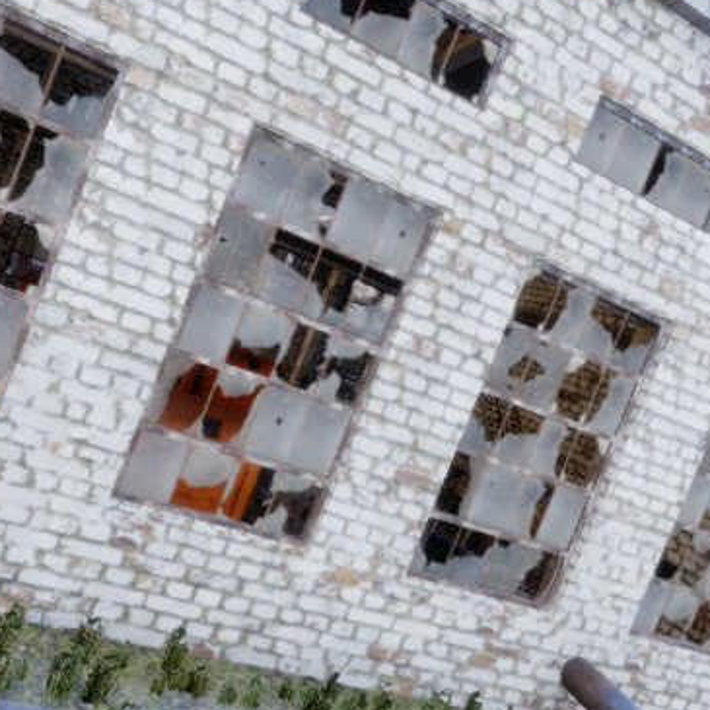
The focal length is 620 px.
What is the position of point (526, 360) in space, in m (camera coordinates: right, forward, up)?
(5.60, 21.77, -0.11)

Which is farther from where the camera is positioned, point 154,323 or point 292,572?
point 292,572

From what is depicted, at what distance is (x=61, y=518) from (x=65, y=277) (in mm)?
3038

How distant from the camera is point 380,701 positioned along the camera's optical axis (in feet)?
29.4

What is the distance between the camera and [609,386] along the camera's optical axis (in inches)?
724

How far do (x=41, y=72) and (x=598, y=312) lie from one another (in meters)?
21.3

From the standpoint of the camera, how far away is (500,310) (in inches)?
368

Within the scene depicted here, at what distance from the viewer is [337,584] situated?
9227 millimetres

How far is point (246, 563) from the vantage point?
28.3 ft

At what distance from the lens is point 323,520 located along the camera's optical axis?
8947 millimetres

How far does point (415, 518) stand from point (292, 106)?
19.9 ft

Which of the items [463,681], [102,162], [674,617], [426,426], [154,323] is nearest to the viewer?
[102,162]

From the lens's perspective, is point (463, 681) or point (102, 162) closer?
point (102, 162)

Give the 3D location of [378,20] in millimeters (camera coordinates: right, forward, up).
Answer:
(427, 12512, 6905)

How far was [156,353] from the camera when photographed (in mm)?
7635

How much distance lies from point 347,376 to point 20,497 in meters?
40.5

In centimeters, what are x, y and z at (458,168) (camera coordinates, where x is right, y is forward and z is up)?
(137, 865, 260)

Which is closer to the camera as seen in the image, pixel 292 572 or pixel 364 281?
pixel 292 572

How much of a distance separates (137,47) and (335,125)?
8.51 ft

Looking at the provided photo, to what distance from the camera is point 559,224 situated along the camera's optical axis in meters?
9.42

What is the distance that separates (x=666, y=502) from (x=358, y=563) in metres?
5.48

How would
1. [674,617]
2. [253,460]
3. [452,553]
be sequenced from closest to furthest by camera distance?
[253,460] < [452,553] < [674,617]

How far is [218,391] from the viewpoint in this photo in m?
22.0
